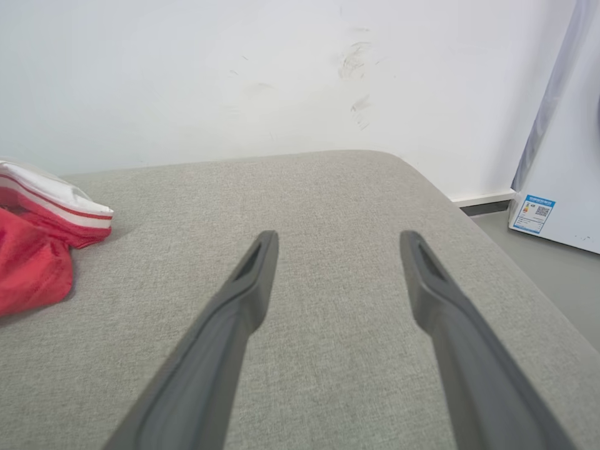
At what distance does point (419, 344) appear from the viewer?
21.7cm

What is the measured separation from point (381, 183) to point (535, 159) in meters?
0.584

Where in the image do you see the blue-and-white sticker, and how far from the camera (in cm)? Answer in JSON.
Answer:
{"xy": [533, 213], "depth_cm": 76.7}

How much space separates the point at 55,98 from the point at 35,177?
417 millimetres

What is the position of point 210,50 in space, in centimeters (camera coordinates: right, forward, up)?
(-16.5, 58.5, 32.6)

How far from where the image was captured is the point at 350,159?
48.5cm

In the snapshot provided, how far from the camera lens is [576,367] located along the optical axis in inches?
7.63

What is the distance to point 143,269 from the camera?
27.8 centimetres

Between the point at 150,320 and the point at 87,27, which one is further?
the point at 87,27

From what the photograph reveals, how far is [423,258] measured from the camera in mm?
90

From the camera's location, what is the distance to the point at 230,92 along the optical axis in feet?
2.061

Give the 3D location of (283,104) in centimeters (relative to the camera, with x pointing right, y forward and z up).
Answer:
(-3.5, 65.7, 25.7)

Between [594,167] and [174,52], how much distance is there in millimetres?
942

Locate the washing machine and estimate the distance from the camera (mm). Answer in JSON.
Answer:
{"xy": [587, 206], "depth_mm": 681}

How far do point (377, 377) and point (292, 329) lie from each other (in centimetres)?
6.9

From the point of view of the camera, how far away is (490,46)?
2.140ft

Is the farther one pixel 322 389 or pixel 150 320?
pixel 150 320

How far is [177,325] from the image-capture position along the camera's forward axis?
233 mm
